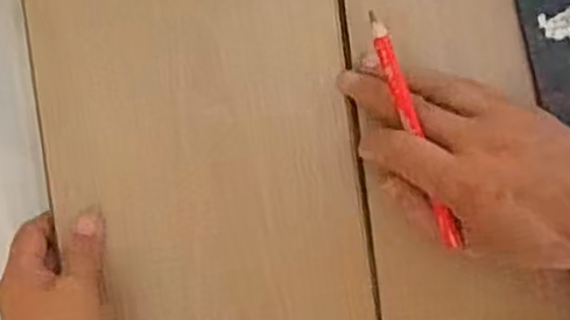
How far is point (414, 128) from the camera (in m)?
0.403
